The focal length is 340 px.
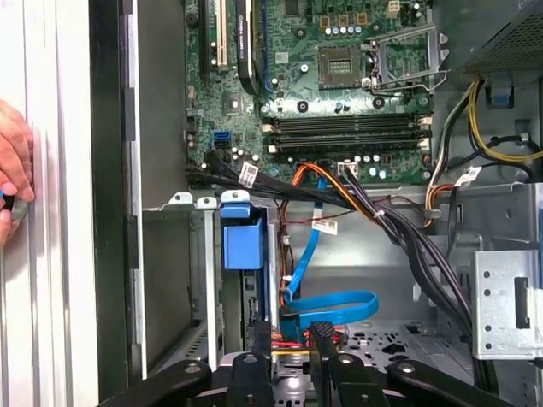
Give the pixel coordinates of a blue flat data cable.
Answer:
(336, 308)

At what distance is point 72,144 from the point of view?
0.387 m

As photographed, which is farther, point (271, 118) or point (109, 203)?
point (271, 118)

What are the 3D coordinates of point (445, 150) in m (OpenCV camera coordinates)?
(0.170, -0.051, 0.329)

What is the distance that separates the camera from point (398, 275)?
350 millimetres

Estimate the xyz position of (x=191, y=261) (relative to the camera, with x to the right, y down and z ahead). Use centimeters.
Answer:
(-8.6, 6.2, 36.4)

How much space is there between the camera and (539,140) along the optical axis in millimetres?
332

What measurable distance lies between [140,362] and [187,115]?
24.0cm

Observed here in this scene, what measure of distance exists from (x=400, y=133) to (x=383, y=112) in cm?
2.8

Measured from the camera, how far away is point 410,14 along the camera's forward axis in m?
0.335

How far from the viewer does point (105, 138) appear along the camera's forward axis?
0.646ft

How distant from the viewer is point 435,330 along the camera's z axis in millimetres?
334

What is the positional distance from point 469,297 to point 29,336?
0.457 meters

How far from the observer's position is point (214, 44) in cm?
34.5

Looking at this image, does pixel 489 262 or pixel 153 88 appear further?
pixel 153 88

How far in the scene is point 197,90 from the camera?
0.355 m

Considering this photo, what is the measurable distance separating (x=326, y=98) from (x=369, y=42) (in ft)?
0.227

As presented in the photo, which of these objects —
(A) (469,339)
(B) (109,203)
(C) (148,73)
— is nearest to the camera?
(B) (109,203)
